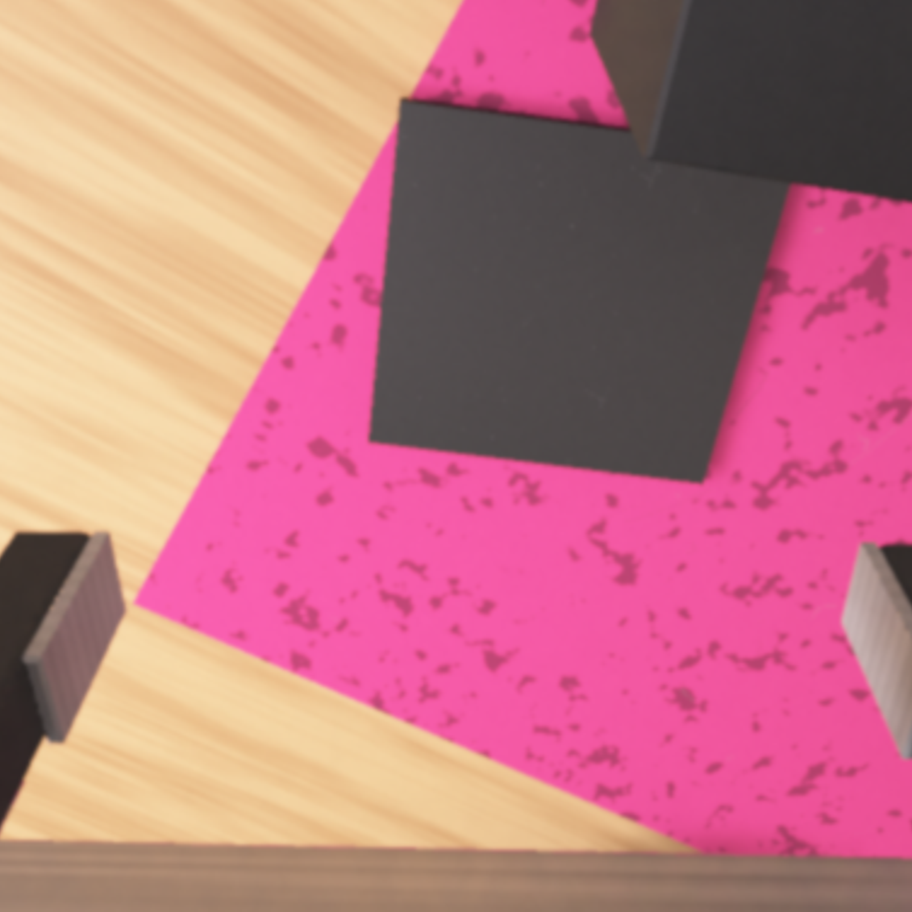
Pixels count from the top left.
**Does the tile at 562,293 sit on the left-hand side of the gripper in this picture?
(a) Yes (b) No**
(b) No

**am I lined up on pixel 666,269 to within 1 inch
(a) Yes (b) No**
(b) No

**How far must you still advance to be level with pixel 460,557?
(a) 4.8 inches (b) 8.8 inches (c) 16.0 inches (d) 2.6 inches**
(a) 4.8 inches

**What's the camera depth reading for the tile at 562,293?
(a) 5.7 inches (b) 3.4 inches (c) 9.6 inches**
(c) 9.6 inches

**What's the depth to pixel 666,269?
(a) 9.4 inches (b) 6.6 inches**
(a) 9.4 inches

